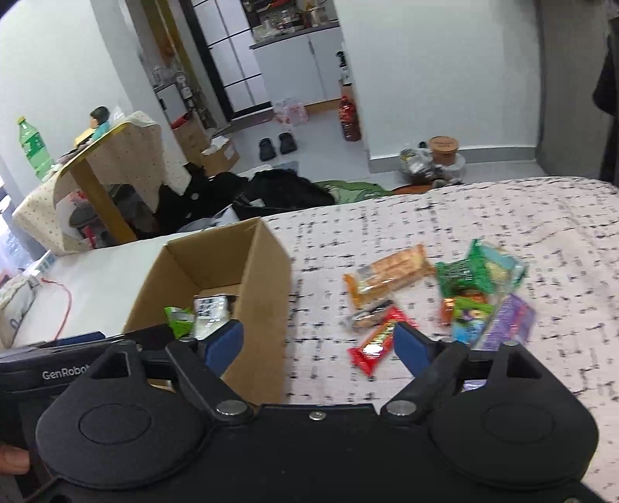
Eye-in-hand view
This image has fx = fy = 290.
<question>delta depth the red bar at (376, 343) vs the purple packet at (507, 320)?
Options: 2 inches | 1 inch</question>
<answer>2 inches</answer>
<question>From where this photo was taken, how far away is the orange cracker packet at (390, 272)?
Options: 24 inches | 6 inches | 12 inches | 3 inches</question>
<answer>12 inches</answer>
<question>Check whether the distance from the camera to the spot at pixel (479, 303) is below 20 inches.
Options: Yes | No</question>
<answer>Yes</answer>
